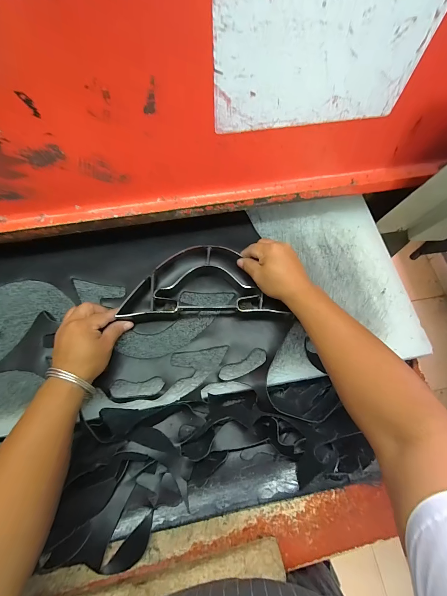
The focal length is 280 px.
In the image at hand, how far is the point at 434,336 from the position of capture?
61.23 inches

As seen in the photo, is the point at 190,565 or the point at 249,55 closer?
the point at 249,55

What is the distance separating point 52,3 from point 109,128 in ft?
0.36

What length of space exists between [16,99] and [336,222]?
0.48 m

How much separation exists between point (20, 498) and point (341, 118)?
0.57 m

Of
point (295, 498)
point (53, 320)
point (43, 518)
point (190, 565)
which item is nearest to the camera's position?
point (43, 518)

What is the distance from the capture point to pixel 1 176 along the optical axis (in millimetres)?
365

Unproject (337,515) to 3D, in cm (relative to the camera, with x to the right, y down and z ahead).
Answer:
(15.1, 28.9, 35.4)

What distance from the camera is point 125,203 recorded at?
0.44 meters

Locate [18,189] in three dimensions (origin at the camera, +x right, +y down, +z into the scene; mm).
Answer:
(-276, -145, 391)

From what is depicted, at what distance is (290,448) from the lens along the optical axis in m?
0.37

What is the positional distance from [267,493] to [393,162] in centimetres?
55.6

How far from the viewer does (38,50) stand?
26.3cm

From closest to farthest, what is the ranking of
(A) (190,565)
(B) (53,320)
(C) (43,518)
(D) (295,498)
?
1. (C) (43,518)
2. (A) (190,565)
3. (D) (295,498)
4. (B) (53,320)

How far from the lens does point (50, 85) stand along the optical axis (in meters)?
0.29

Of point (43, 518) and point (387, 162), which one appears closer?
point (43, 518)

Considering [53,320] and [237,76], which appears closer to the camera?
[237,76]

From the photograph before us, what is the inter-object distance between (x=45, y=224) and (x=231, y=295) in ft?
0.99

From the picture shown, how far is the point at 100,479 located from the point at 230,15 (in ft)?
1.78

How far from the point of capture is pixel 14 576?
0.24m

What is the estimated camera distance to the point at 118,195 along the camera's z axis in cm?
42.6

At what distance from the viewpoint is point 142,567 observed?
1.094 feet

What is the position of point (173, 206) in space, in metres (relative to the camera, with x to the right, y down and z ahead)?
(-0.077, -0.142, 0.445)
